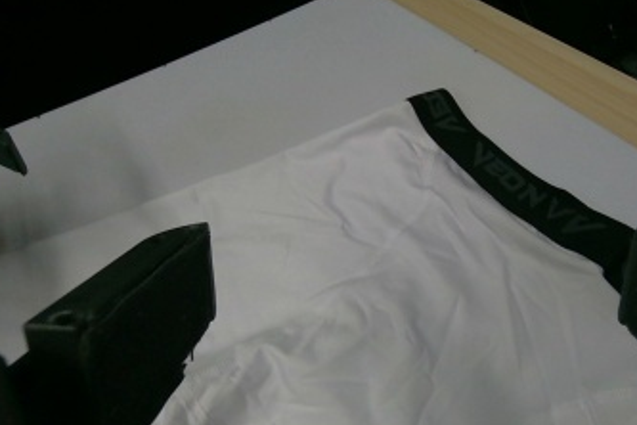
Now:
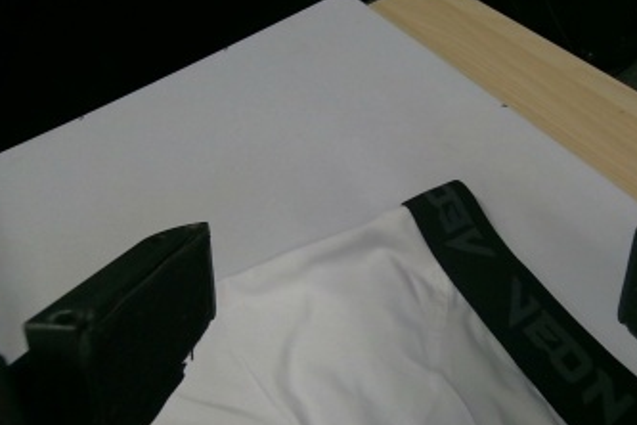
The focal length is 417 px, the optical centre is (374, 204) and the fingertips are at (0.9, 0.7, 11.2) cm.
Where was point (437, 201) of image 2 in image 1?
[428, 98]
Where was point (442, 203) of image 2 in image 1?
[432, 100]
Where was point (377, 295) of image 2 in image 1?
[391, 154]
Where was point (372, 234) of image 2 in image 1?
[386, 116]
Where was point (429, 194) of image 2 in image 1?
[423, 94]
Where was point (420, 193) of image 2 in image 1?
[417, 94]
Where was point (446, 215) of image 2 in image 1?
[434, 107]
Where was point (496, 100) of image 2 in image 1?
[469, 47]
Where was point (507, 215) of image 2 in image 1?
[476, 111]
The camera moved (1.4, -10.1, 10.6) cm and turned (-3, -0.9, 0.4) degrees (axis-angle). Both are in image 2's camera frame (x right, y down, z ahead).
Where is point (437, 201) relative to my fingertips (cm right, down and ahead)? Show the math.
Match in image 1: (428, 98)
Lens distortion: small
With the camera's turn undone = (428, 98) rotated by (3, 0.9, -0.4) degrees = (435, 74)
Shift in y = 74 - 201 = -127 px
Pixels from centre = 74 - 204 = -130 px
Depth = (focal length · move down - pixels from centre · move ahead) / shift = (417 · (-10.1) - (-130) · 10.6) / (-127) = (-4211.7 - (-1378)) / (-127) = -2833.7 / (-127) = 22.3 cm
Right of the camera = (x - centre x) · depth / focal length = (437 - 374) · 22.3 / 417 = 3.4 cm
Down from the camera = (y - centre y) · depth / focal length = (201 - 204) · 22.3 / 417 = -0.2 cm
From the fingertips = (right, down, depth) - fingertips = (3.4, -0.2, 22.3) - (0.9, 0.7, 11.2) = (2.5, -0.9, 11.1) cm
Between the fingers? no
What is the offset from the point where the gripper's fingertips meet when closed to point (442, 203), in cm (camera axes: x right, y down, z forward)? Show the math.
Match in image 1: (432, 100)
Lens distortion: small
With the camera's turn undone = (432, 100) rotated by (3, 0.9, -0.4) degrees = (439, 76)
Shift in y = 76 - 203 = -127 px
Pixels from centre = 76 - 204 = -128 px
Depth = (focal length · move down - pixels from centre · move ahead) / shift = (417 · (-10.1) - (-128) · 10.6) / (-127) = (-4211.7 - (-1356.8)) / (-127) = -2854.9 / (-127) = 22.5 cm
Right of the camera = (x - centre x) · depth / focal length = (442 - 374) · 22.5 / 417 = 3.7 cm
Down from the camera = (y - centre y) · depth / focal length = (203 - 204) · 22.5 / 417 = -0.1 cm
From the fingertips = (right, down, depth) - fingertips = (3.7, -0.1, 22.5) - (0.9, 0.7, 11.2) = (2.8, -0.8, 11.3) cm
Between the fingers? no
